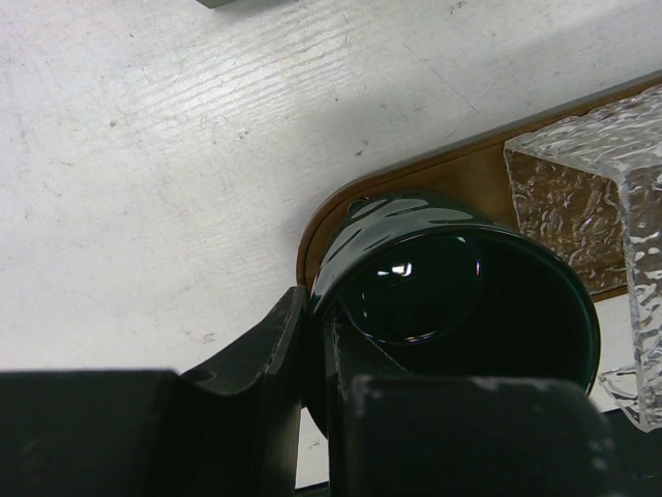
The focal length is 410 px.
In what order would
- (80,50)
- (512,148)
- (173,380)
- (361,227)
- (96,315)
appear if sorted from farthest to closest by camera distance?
(96,315) → (80,50) → (512,148) → (361,227) → (173,380)

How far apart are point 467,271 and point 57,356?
25.2 cm

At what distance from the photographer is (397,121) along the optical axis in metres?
0.20

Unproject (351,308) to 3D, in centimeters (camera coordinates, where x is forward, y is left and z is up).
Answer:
(19.7, -1.1, -2.6)

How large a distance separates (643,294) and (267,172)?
16.6 centimetres

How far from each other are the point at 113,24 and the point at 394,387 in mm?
222

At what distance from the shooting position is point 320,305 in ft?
0.37

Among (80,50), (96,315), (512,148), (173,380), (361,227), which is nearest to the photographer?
(173,380)

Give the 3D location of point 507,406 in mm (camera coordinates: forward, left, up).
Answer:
(32, -14, -12)

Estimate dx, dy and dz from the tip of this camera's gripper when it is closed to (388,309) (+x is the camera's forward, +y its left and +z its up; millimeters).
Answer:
(50, -34, -10)

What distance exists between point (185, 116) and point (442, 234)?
15.2 cm

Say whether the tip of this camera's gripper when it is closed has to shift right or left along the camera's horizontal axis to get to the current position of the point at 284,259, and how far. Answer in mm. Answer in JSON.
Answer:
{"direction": "left", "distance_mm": 20}

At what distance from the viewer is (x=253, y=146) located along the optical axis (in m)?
0.21

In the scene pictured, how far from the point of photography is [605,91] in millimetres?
195

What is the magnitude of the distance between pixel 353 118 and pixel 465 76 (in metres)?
0.06

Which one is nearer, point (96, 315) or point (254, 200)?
point (254, 200)

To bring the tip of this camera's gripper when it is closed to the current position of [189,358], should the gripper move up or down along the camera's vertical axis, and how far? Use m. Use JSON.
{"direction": "down", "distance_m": 0.049}

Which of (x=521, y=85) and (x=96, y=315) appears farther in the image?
(x=96, y=315)

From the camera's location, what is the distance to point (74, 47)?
192 mm

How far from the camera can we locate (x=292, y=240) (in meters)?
0.23

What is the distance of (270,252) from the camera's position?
0.23 meters

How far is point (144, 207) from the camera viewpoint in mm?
220

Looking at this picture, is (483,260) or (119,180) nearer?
(483,260)

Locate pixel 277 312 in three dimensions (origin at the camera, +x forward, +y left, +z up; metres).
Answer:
(0.118, 0.015, -0.017)

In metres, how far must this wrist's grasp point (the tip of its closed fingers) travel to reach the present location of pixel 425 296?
0.07

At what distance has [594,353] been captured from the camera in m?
0.12

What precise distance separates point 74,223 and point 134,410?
23.0cm
